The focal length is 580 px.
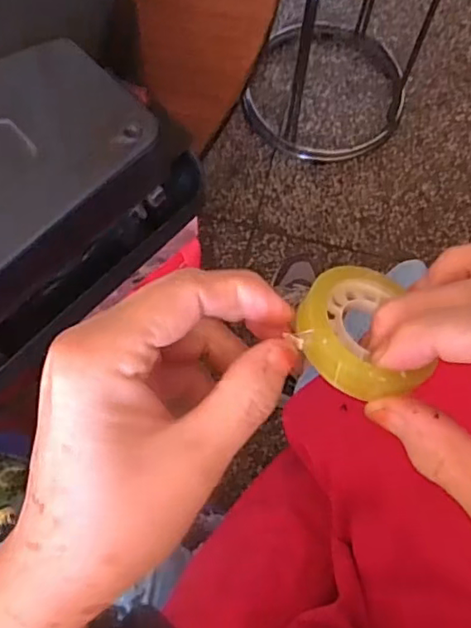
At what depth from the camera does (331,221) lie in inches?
48.14

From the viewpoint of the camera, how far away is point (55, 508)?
0.198 meters

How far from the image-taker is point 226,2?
17.47 inches

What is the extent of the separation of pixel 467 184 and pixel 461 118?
168mm

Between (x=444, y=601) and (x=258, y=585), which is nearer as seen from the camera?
(x=444, y=601)

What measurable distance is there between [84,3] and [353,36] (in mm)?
1201

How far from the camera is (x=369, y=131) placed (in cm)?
128.7

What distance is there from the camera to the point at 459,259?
0.222 meters

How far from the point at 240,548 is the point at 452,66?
1.243 m

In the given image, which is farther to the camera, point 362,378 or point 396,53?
point 396,53

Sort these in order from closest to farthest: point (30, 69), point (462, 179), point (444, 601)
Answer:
point (30, 69), point (444, 601), point (462, 179)

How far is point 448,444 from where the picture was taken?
20.4cm

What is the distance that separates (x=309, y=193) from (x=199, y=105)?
0.864 meters

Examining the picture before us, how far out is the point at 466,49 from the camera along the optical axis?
135.5 cm

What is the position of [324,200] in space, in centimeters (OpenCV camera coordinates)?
(19.0, -24.5, 123.7)

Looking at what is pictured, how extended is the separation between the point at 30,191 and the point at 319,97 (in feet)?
3.865

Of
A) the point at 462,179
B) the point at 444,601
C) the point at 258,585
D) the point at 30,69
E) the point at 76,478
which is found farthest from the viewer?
the point at 462,179

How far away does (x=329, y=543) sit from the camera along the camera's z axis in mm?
514

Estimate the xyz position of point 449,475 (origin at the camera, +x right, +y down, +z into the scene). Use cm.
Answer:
(7.4, 5.6, 20.4)

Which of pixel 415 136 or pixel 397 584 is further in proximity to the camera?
pixel 415 136

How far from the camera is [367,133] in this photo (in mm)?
1287

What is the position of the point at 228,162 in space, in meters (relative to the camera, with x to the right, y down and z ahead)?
(-0.014, -0.333, 1.263)

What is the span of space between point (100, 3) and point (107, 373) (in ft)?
0.728
